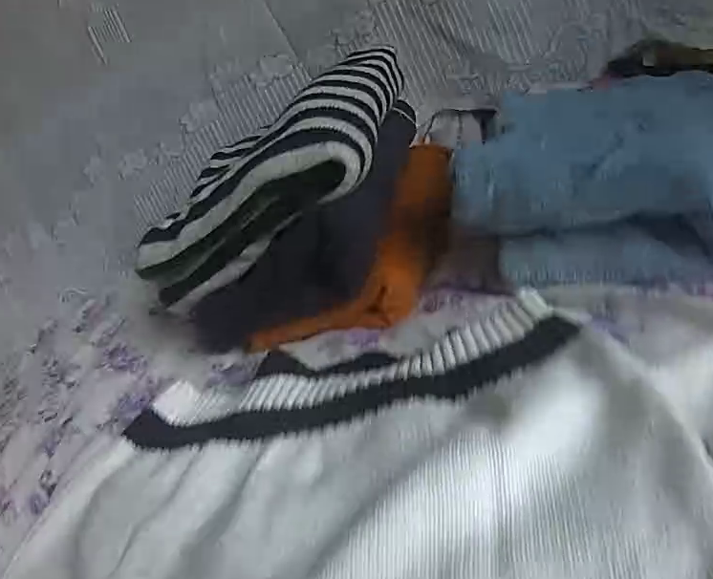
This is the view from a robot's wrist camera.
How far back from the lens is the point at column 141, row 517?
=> about 266mm
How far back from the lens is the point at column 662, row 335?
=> about 259mm
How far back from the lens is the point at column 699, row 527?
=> about 136mm
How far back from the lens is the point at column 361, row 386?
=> about 288mm
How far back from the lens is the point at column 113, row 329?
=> about 576mm
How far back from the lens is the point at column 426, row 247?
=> about 424mm
